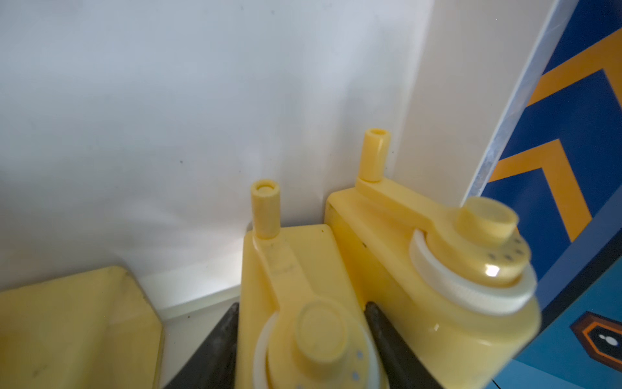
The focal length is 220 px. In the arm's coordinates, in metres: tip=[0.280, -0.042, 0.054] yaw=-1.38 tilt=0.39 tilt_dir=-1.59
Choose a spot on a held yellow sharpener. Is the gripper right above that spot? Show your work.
Held yellow sharpener: at (295, 279)
Where the gripper would land: (279, 245)
Gap right in the image ~ -0.005 m, after correcting for the viewing angle (in raw pixels, the point is right of the landing spot)
Gap up in the image ~ 0.027 m, after correcting for the viewing angle (in raw pixels, the point is below the landing spot)
Image right, in the arm's axes = (cos(yaw), sin(yaw)) = (cos(-1.38), sin(-1.38)) = (0.190, -0.982)
Image up, in the arm's axes = (-sin(yaw), cos(yaw)) = (0.982, 0.190)
Move = gap right * image right + gap up * image up = -0.005 * (0.190, -0.982) + 0.027 * (0.982, 0.190) = (0.026, 0.010) m
New position = tip + move = (0.280, -0.042) + (0.026, 0.010) = (0.306, -0.032) m
Length of the move = sqrt(0.026**2 + 0.010**2) = 0.028 m
Lined up (within 0.02 m)? 0.028 >= 0.02, so no
